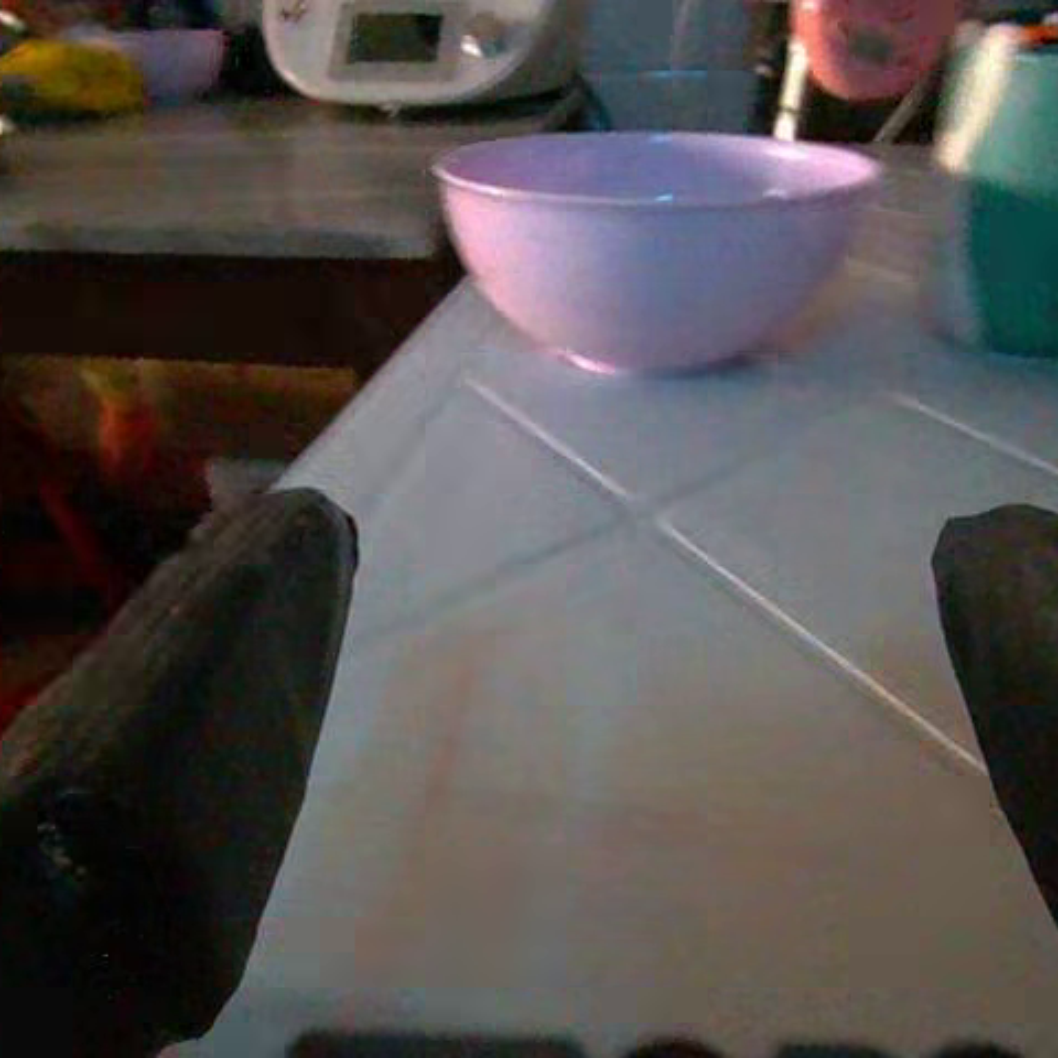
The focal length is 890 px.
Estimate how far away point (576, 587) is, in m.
0.18
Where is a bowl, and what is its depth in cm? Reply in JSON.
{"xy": [646, 252], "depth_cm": 25.6}
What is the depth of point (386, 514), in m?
0.21
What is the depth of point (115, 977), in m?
0.06
